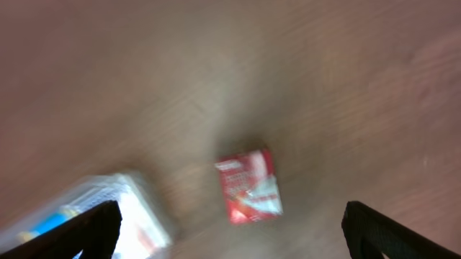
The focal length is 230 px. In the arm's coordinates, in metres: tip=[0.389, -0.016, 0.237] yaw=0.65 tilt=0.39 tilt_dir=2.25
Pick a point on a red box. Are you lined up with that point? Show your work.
Red box: pixel (248, 182)
Spot straight below the gripper: (231, 146)
Offset right in the image ≈ 0.023 m
Offset up in the image ≈ -0.045 m
Image right, in the arm's axes = (cos(yaw), sin(yaw)) = (cos(0.65), sin(0.65)) = (0.796, 0.605)
Image up, in the arm's axes = (-sin(yaw), cos(yaw)) = (-0.605, 0.796)
Move = offset right × image right + offset up × image up = 0.023 × (0.796, 0.605) + (-0.045) × (-0.605, 0.796) = (0.046, -0.022) m
Goal = tip + move = (0.389, -0.016) + (0.046, -0.022) = (0.435, -0.038) m
Length of the move = √(0.046² + (-0.022)²) = 0.051 m
Lined up (within 0.02 m)? 0.051 ≥ 0.02, so no
